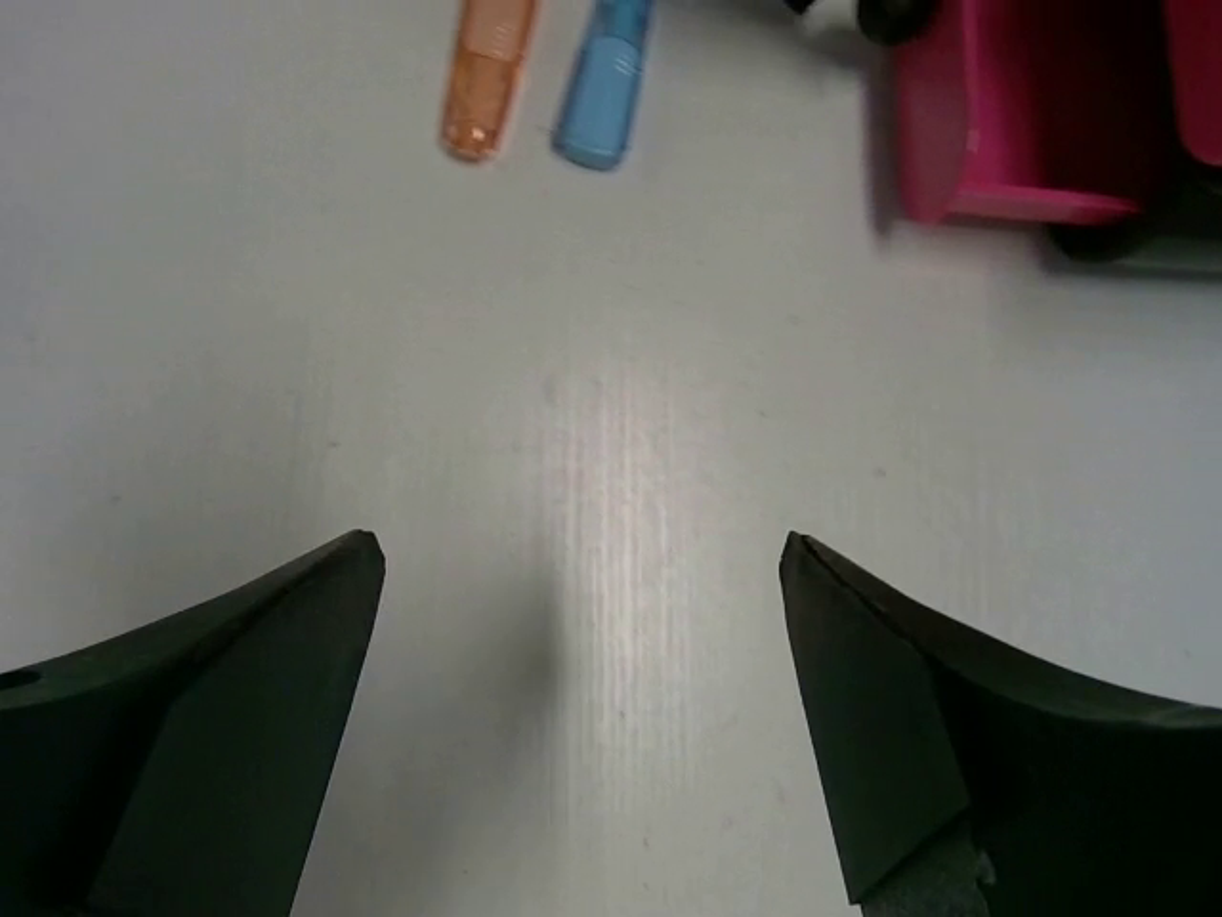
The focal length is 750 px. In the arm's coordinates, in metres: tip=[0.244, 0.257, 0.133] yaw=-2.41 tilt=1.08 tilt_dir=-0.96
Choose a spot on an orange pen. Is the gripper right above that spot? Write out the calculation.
Orange pen: pixel (493, 33)
Spot straight below the gripper: (516, 574)
Gap right in the image ≈ -0.018 m
Gap up in the image ≈ 0.200 m
Image right, in the arm's axes = (cos(yaw), sin(yaw)) = (cos(-2.41), sin(-2.41)) = (-0.744, -0.668)
Image up, in the arm's axes = (-sin(yaw), cos(yaw)) = (0.668, -0.744)
Move = gap right × image right + gap up × image up = -0.018 × (-0.744, -0.668) + 0.200 × (0.668, -0.744) = (0.147, -0.137) m
Goal = tip + move = (0.244, 0.257) + (0.147, -0.137) = (0.391, 0.120) m
Distance to move = √(0.147² + (-0.137)²) = 0.201 m
Lined up (within 0.02 m)? 0.201 ≥ 0.02, so no
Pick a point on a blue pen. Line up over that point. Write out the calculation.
Blue pen: pixel (592, 138)
Spot straight below the gripper: (516, 574)
Gap right in the image ≈ 0.020 m
Gap up in the image ≈ 0.162 m
Image right, in the arm's axes = (cos(yaw), sin(yaw)) = (cos(-2.41), sin(-2.41)) = (-0.744, -0.668)
Image up, in the arm's axes = (-sin(yaw), cos(yaw)) = (0.668, -0.744)
Move = gap right × image right + gap up × image up = 0.020 × (-0.744, -0.668) + 0.162 × (0.668, -0.744) = (0.093, -0.134) m
Goal = tip + move = (0.244, 0.257) + (0.093, -0.134) = (0.337, 0.123) m
Distance to move = √(0.093² + (-0.134)²) = 0.163 m
Already lined up (within 0.02 m)? 0.163 ≥ 0.02, so no
